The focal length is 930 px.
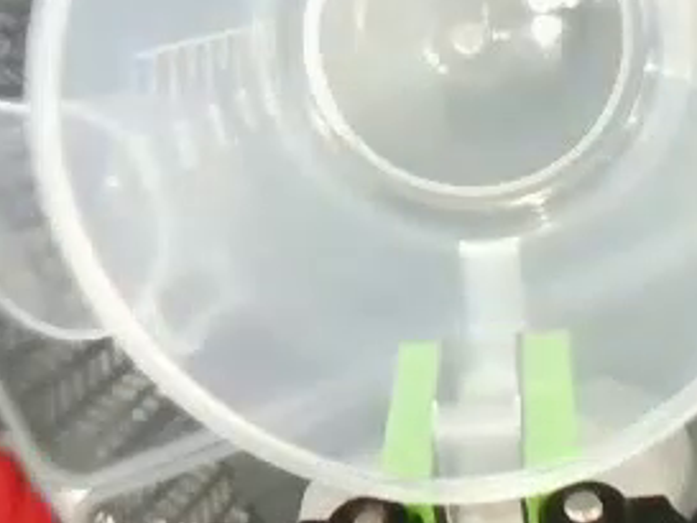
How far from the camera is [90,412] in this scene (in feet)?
1.349

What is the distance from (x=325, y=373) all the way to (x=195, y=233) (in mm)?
28

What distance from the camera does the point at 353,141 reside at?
19.7 centimetres

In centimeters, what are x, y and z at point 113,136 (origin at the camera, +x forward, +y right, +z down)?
(11.9, -3.1, -1.6)

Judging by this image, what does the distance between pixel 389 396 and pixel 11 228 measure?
0.938 ft

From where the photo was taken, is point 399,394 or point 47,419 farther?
point 47,419

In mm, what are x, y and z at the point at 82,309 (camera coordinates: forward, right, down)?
(372, -109, 21)

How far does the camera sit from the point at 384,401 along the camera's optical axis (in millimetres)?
131

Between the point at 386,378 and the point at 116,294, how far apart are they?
0.045 meters

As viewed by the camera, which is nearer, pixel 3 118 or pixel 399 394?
pixel 399 394

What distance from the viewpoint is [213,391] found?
11.5cm

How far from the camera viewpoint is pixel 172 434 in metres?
0.364

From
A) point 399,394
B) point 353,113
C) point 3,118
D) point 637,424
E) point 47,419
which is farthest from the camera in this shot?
point 47,419

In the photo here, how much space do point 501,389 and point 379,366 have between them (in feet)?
0.068

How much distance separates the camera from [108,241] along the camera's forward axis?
11.4 centimetres

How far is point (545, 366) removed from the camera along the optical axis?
0.438ft

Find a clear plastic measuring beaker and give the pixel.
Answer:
(453, 31)

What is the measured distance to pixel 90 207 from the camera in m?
0.112
